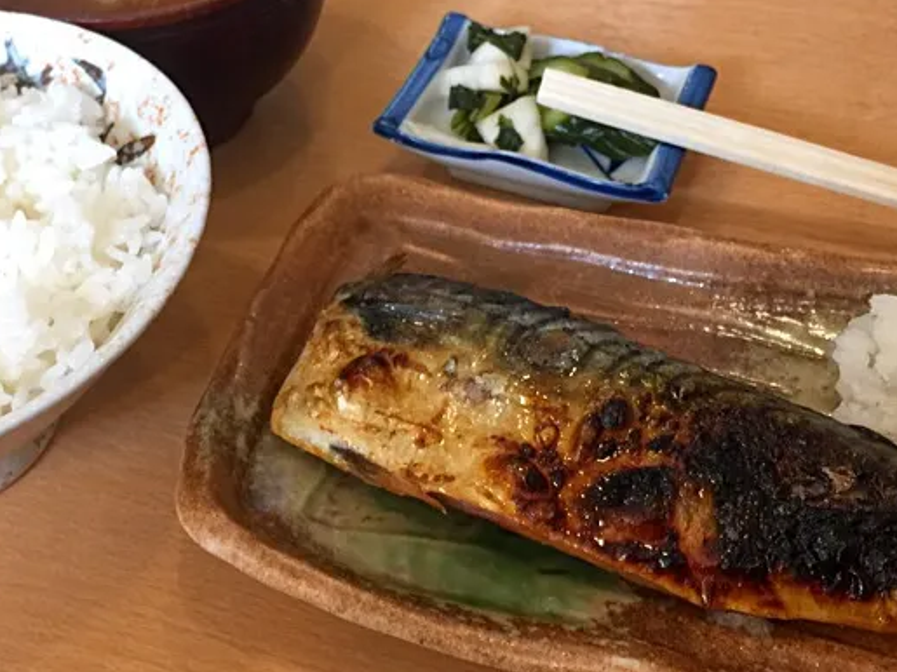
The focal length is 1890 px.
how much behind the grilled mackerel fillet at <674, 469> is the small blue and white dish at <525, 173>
9.9 cm.
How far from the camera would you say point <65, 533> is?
45.5 cm.
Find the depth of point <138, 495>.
46.3 cm.
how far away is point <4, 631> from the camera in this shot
43.5 cm.
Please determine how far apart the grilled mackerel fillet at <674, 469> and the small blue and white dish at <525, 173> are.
12.2 cm.
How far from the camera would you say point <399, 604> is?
41.1 cm.
